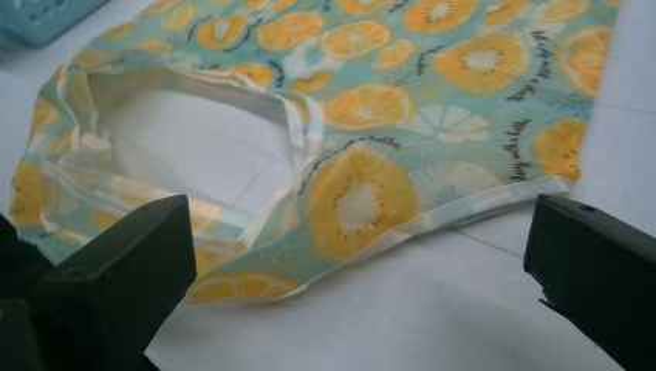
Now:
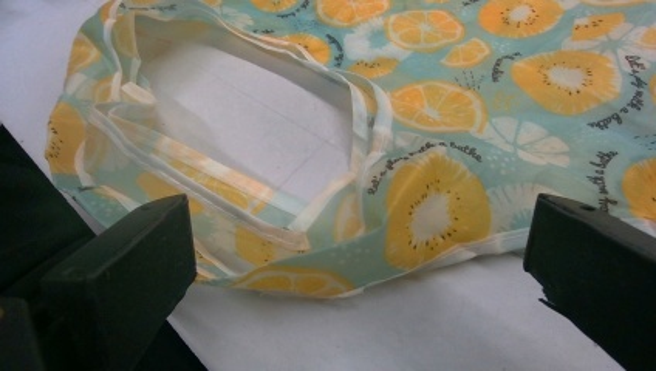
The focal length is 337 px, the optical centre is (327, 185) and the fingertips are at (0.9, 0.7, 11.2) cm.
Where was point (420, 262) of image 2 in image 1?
[354, 250]
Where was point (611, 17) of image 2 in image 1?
[517, 0]
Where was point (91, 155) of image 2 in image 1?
[48, 203]
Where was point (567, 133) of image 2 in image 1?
[487, 110]
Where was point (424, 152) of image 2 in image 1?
[345, 149]
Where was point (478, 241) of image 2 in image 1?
[409, 222]
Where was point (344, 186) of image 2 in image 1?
[286, 193]
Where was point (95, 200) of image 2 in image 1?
[54, 243]
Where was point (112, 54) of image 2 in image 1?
[68, 111]
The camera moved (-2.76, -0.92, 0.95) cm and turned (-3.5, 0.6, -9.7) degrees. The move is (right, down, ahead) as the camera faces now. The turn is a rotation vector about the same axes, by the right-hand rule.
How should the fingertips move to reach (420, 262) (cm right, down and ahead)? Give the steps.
Match in image 1: (354, 250)
Lens distortion: small
With the camera's turn undone = (354, 250) rotated by (3.5, -0.6, 9.7) degrees = (341, 232)
Disparity in x = 341 - 420 = -79 px
Pixels from centre = 341 - 327 = 14 px
Depth = (focal length * move right - pixels from centre * move ahead) / disparity = (337 * (-2.76) - 14 * 0.95) / (-79) = (-930.12 - 13.3) / (-79) = -943.42 / (-79) = 11.9 cm
Right of the camera = (x - centre x) * depth / focal length = (420 - 327) * 11.9 / 337 = 3.3 cm
Down from the camera = (y - centre y) * depth / focal length = (262 - 185) * 11.9 / 337 = 2.7 cm
Offset = (right, down, depth) - fingertips = (3.3, 2.7, 11.9) - (0.9, 0.7, 11.2) = (2.4, 2.0, 0.7) cm
Would the fingertips close on that exact spot? no
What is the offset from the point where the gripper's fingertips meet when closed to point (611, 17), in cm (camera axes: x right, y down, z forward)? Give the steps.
Match in image 1: (517, 0)
Lens distortion: small
With the camera's turn undone = (517, 0) rotated by (3.5, -0.6, 9.7) degrees = (549, 10)
Disparity in x = 549 - 611 = -62 px
Pixels from centre = 549 - 327 = 222 px
Depth = (focal length * move right - pixels from centre * move ahead) / disparity = (337 * (-2.76) - 222 * 0.95) / (-62) = (-930.12 - 210.9) / (-62) = -1141.02 / (-62) = 18.4 cm
Right of the camera = (x - centre x) * depth / focal length = (611 - 327) * 18.4 / 337 = 15.5 cm
Down from the camera = (y - centre y) * depth / focal length = (17 - 185) * 18.4 / 337 = -9.2 cm
Offset = (right, down, depth) - fingertips = (15.5, -9.2, 18.4) - (0.9, 0.7, 11.2) = (14.6, -9.9, 7.2) cm
Would the fingertips close on that exact spot? no
